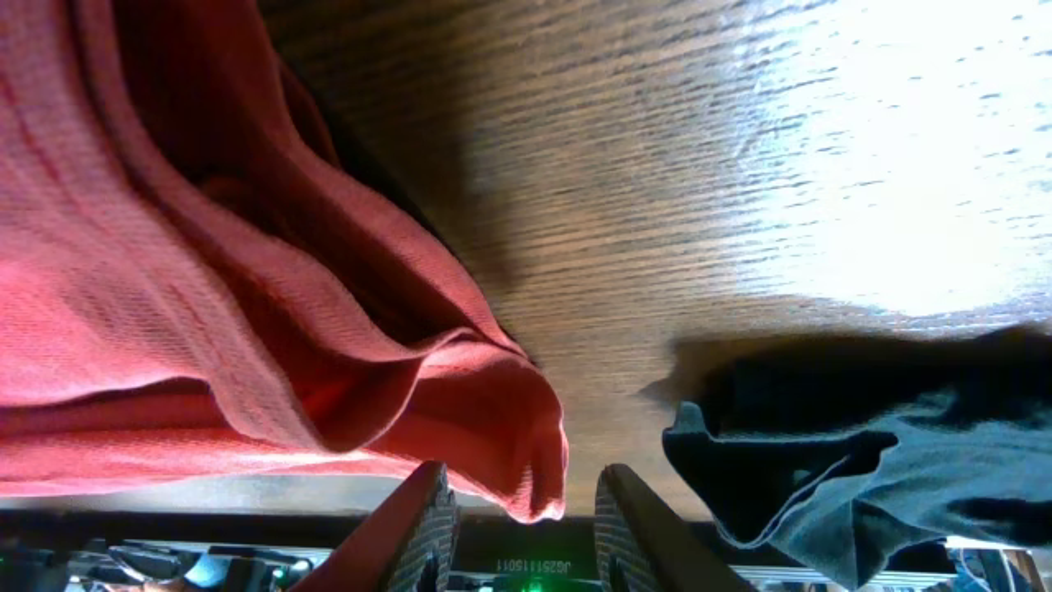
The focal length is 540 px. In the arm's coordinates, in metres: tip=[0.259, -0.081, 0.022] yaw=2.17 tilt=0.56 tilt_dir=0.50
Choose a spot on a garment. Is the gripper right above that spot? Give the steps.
Garment: pixel (875, 461)
Going straight down, the gripper lands at: (531, 329)
Offset right in the picture ≈ 0.093 m
Offset up in the picture ≈ -0.043 m
Picture right, in the arm's axes = (cos(yaw), sin(yaw)) = (cos(2.17), sin(2.17)) = (-0.564, 0.826)
Picture up, in the arm's axes = (-sin(yaw), cos(yaw)) = (-0.826, -0.564)
Move = offset right × picture right + offset up × picture up = 0.093 × (-0.564, 0.826) + (-0.043) × (-0.826, -0.564) = (-0.017, 0.101) m
New position = tip + move = (0.259, -0.081) + (-0.017, 0.101) = (0.242, 0.020) m
Distance to move = √((-0.017)² + 0.101²) = 0.102 m
Lined up (within 0.02 m)? 0.102 ≥ 0.02, so no
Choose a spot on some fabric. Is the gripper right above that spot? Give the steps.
Fabric: pixel (250, 331)
Going straight down, the gripper lands at: (531, 329)
Offset right in the picture ≈ -0.030 m
Offset up in the picture ≈ 0.047 m
Picture right, in the arm's axes = (cos(yaw), sin(yaw)) = (cos(2.17), sin(2.17)) = (-0.564, 0.826)
Picture up, in the arm's axes = (-sin(yaw), cos(yaw)) = (-0.826, -0.564)
Move = offset right × picture right + offset up × picture up = -0.030 × (-0.564, 0.826) + 0.047 × (-0.826, -0.564) = (-0.022, -0.051) m
New position = tip + move = (0.259, -0.081) + (-0.022, -0.051) = (0.237, -0.132) m
Distance to move = √((-0.022)² + (-0.051)²) = 0.056 m
Lined up (within 0.02 m)? 0.056 ≥ 0.02, so no
